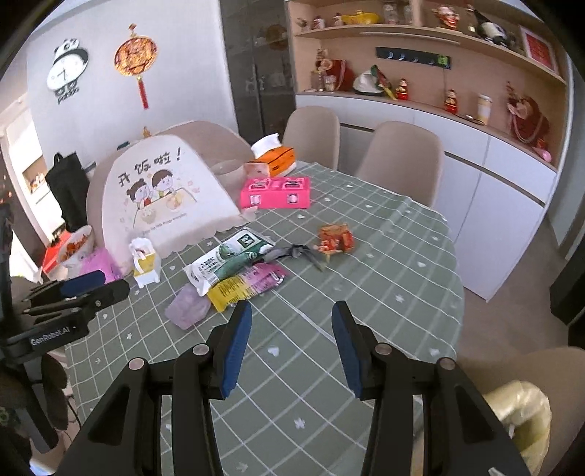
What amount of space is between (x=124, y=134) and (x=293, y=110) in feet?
4.52

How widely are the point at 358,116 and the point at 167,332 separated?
4.391 ft

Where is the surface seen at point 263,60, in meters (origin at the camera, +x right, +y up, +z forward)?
(-0.215, 1.452, 1.284)

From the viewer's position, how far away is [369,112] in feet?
3.41

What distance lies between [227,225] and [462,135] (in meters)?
1.10

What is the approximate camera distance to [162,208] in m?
0.45

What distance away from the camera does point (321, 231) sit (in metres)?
0.46

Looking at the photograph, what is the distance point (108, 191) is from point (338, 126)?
1.10 m

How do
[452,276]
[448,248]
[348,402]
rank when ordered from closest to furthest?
1. [348,402]
2. [452,276]
3. [448,248]

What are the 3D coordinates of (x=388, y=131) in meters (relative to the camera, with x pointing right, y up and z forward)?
(0.447, 0.533, 0.856)

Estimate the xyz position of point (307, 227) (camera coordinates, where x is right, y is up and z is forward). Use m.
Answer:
(0.036, 0.046, 0.484)

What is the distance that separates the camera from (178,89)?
138.3 cm

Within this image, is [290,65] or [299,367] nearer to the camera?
[299,367]

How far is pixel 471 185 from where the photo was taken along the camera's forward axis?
2.713 feet

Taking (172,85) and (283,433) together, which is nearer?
(283,433)

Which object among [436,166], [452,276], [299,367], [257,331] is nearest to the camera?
[299,367]

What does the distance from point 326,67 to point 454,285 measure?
1.60m

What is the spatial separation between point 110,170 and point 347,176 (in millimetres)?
672

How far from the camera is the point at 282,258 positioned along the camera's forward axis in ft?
1.38

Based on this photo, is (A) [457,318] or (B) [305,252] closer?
(A) [457,318]

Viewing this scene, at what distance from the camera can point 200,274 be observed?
1.214 feet

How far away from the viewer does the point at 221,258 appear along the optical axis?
39.8cm

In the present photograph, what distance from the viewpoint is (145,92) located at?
1.19 metres
